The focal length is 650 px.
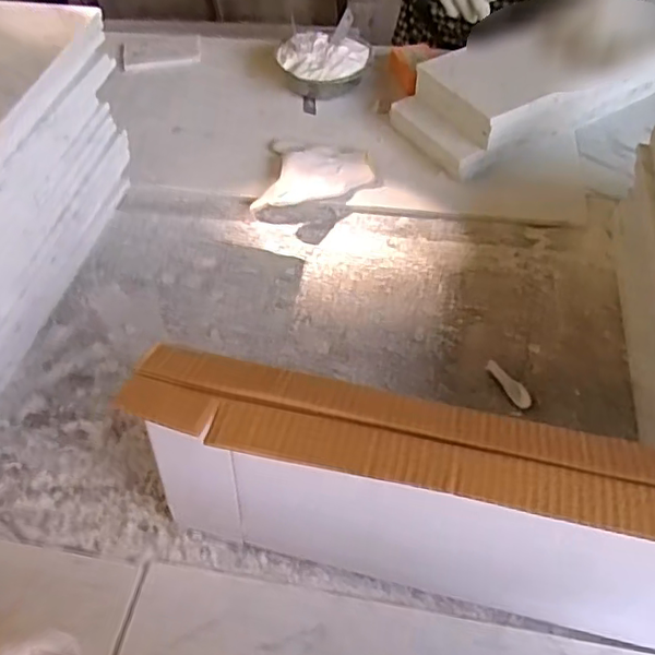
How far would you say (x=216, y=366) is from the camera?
46.3cm

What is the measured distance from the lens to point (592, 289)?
750mm

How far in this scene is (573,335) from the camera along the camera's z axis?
710 mm

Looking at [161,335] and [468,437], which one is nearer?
[468,437]

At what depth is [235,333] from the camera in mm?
717

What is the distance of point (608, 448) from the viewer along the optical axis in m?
0.416

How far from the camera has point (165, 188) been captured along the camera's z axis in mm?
868

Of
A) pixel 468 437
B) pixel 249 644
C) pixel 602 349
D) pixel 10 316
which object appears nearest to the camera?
pixel 468 437

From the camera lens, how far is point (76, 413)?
2.142ft

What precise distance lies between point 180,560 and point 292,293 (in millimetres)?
320

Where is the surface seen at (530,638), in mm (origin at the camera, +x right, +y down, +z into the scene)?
(160, 246, 513)

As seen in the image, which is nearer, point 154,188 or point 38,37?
point 38,37

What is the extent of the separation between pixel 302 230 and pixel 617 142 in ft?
1.539

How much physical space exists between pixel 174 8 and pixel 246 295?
171.7 centimetres

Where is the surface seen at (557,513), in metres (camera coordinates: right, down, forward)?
(0.133, 0.108, 0.376)

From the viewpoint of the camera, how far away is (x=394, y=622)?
520mm

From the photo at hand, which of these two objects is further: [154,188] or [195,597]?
[154,188]

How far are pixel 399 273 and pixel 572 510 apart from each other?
0.432 m

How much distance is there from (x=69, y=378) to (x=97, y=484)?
131mm

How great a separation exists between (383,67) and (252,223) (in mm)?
364

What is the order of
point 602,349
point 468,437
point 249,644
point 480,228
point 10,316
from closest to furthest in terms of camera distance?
point 468,437 → point 249,644 → point 10,316 → point 602,349 → point 480,228

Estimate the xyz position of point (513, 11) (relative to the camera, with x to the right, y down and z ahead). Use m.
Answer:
(0.275, -0.467, 0.957)

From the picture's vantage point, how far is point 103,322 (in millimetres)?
727
